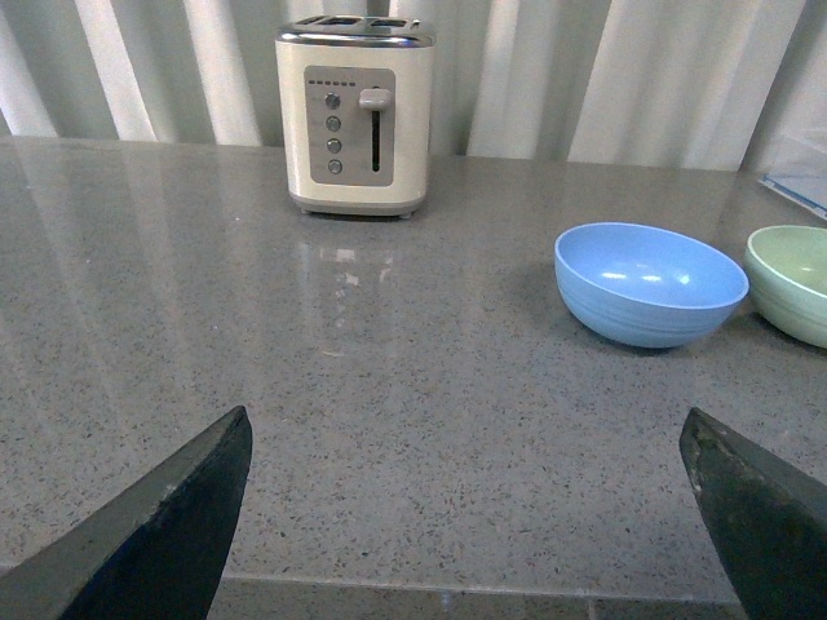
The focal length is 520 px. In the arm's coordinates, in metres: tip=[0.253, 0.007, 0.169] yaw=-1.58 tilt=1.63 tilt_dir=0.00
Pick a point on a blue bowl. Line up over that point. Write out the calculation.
Blue bowl: pixel (650, 287)
Going straight down, the gripper lands: below the image
Gap right in the image ≈ 0.190 m
Gap up in the image ≈ 0.310 m
Image right, in the arm's axes = (cos(yaw), sin(yaw)) = (cos(-1.58), sin(-1.58)) = (-0.009, -1.000)
Image up, in the arm's axes = (-sin(yaw), cos(yaw)) = (1.000, -0.009)
Move = gap right * image right + gap up * image up = 0.190 * (-0.009, -1.000) + 0.310 * (1.000, -0.009) = (0.308, -0.193) m
Target = tip + move = (0.253, 0.007) + (0.308, -0.193) = (0.561, -0.186) m
Length of the move = sqrt(0.308^2 + (-0.193)^2) = 0.363 m
Lined up to begin with (within 0.02 m)? 0.363 >= 0.02, so no
